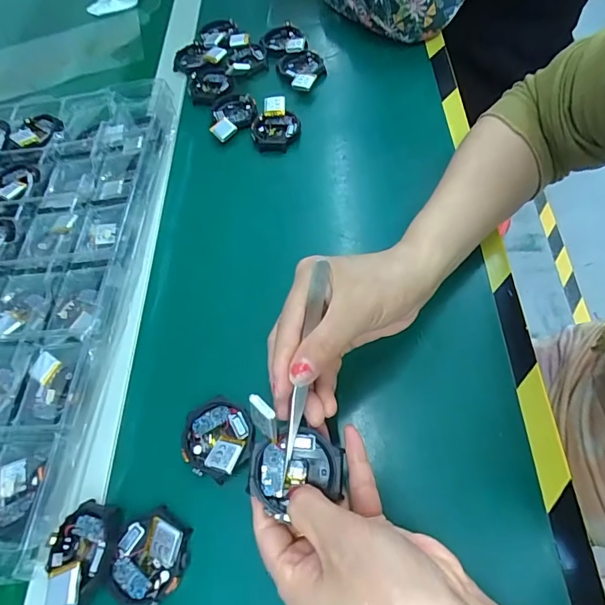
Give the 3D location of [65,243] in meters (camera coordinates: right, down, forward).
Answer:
(-0.221, -0.055, 0.397)

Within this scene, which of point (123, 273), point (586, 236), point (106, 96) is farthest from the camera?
point (586, 236)

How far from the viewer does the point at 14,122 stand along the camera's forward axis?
46.8 cm

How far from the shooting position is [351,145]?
0.426 m

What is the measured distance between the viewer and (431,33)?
47.2 centimetres

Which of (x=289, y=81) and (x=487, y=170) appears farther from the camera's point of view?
(x=289, y=81)

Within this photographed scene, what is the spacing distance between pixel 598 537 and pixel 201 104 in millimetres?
556

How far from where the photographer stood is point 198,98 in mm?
473

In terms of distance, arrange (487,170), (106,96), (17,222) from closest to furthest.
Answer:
(487,170)
(17,222)
(106,96)

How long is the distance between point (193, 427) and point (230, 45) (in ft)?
1.445

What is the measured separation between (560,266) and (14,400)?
4.219 ft

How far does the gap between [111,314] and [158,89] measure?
0.254 m

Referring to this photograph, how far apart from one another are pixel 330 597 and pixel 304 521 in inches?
1.26

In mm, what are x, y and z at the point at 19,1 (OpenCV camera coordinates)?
(-713, -761, 1074)

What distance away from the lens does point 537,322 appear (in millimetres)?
1086

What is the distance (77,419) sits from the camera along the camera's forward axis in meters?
0.312

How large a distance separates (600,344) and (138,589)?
16.39 inches

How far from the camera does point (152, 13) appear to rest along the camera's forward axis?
0.644 metres

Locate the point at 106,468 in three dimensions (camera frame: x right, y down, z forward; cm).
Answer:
(-14.0, 11.8, 30.4)

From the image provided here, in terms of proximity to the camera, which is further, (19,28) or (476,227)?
(19,28)

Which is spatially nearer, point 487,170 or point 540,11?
point 487,170

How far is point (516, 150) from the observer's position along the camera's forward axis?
32.0cm

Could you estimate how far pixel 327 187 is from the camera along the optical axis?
0.408 metres
